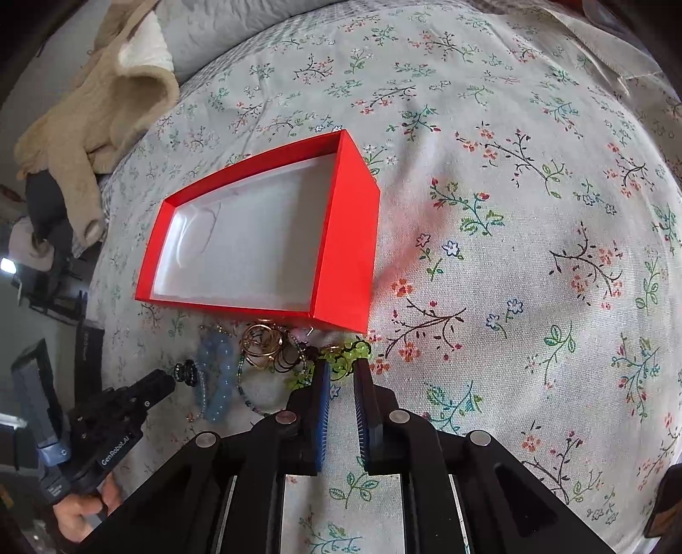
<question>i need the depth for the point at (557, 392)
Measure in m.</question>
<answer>0.098 meters</answer>
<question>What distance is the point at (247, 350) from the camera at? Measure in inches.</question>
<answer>6.8 inches</answer>
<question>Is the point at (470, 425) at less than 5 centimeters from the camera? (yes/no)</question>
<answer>no</answer>
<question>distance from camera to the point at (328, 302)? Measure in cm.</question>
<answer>10.1 centimeters</answer>
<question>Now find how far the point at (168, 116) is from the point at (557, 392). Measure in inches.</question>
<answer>24.3 inches</answer>
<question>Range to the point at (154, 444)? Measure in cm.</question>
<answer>20.3 centimeters</answer>
